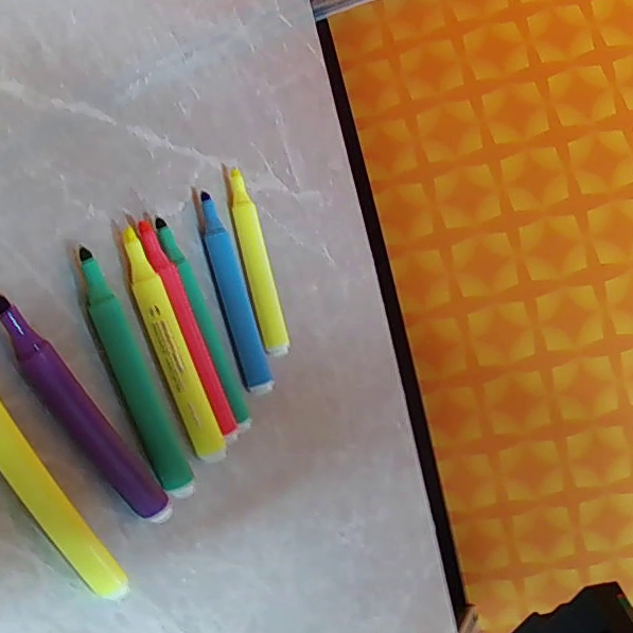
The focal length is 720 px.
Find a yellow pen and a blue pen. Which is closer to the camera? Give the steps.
Yellow pen: at (0, 436), depth ≈ 22.8 cm
Blue pen: at (222, 255), depth ≈ 40.5 cm
Depths: 22.8 < 40.5
Closer: yellow pen
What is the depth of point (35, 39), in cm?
29.3
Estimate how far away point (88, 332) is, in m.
0.299
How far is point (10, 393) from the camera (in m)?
0.250
